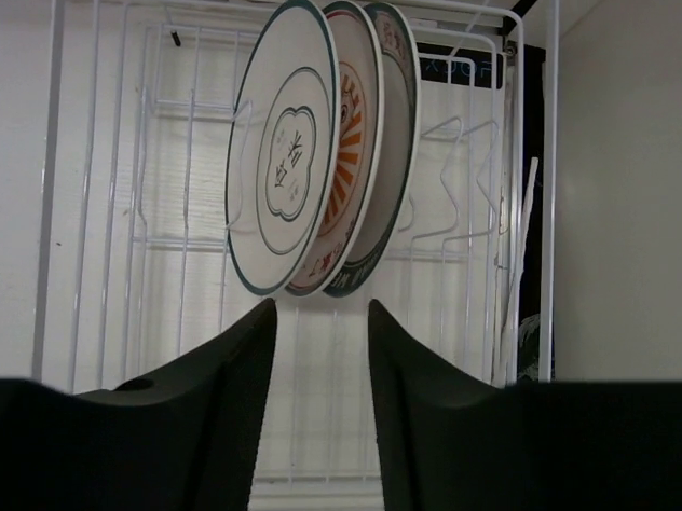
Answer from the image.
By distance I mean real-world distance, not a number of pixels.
Prompt: Kindly provide the distance between the spot at pixel (x=580, y=151) and the spot at pixel (x=12, y=299).
Response: Approximately 49.7 centimeters.

Prompt: How far does the camera sit from the spot at pixel (x=342, y=21)?
Response: Looks like 22.8 centimeters.

Prompt: From where this photo was taken, how far away is the spot at pixel (x=173, y=168)?
Response: It's 35.3 centimeters away.

Prompt: the depth at the spot at pixel (x=302, y=201)?
Response: 25.0 centimeters, roughly.

Prompt: Estimate how far from the lens the spot at pixel (x=12, y=299) is.
Response: Approximately 33.5 centimeters.

Prompt: Please report the distance between the lens and the spot at pixel (x=342, y=59).
Response: The spot at pixel (x=342, y=59) sits about 22.9 centimeters away.

Prompt: Using depth, how far is the spot at pixel (x=417, y=174) from the spot at pixel (x=342, y=59)?
Response: ~16.7 centimeters

Prompt: need distance the spot at pixel (x=302, y=201) to the spot at pixel (x=342, y=21)
Response: About 10.0 centimeters apart.

